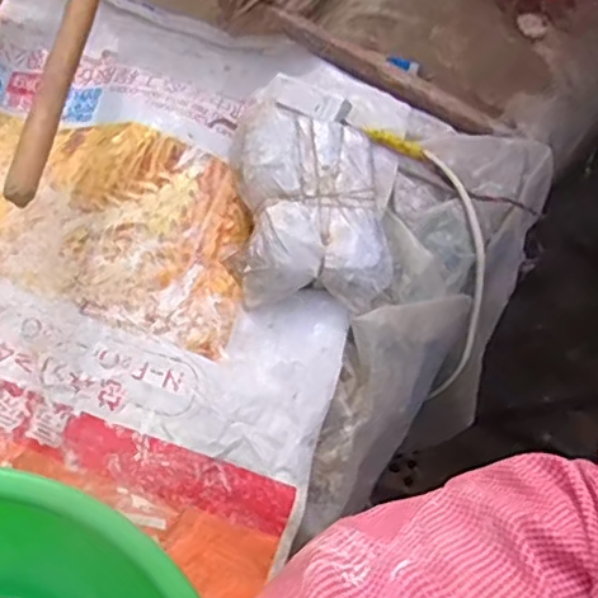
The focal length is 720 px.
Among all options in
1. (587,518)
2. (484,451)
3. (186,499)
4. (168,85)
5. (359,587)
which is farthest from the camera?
(484,451)

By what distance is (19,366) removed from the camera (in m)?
0.666

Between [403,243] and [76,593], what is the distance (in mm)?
491

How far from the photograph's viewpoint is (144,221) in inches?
29.75

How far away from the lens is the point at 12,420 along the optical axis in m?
0.647

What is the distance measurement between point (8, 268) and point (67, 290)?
0.061m

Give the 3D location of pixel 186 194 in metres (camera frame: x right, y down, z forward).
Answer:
(-0.122, -0.106, 0.774)

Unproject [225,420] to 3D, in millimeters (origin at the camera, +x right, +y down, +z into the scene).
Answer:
(-73, 121, 696)

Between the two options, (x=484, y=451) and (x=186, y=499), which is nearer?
(x=186, y=499)

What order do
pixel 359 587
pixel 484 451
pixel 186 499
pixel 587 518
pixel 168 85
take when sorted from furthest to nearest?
pixel 484 451, pixel 168 85, pixel 186 499, pixel 587 518, pixel 359 587

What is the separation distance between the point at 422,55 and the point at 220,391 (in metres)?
0.477

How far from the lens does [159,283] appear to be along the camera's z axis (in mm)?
738

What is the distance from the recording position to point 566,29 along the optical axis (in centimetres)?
99.3

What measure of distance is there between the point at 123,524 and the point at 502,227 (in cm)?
63.7

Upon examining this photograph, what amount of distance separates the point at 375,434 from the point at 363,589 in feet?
1.648

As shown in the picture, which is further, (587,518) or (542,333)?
(542,333)

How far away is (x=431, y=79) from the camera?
0.910 metres

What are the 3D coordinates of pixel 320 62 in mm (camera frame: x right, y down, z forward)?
(18, -269, 905)

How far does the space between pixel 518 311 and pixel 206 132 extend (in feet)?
2.974

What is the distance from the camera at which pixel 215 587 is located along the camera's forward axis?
2.175ft

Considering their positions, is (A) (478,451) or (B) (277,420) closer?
(B) (277,420)

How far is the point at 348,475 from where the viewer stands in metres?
0.712

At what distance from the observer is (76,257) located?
72.0cm
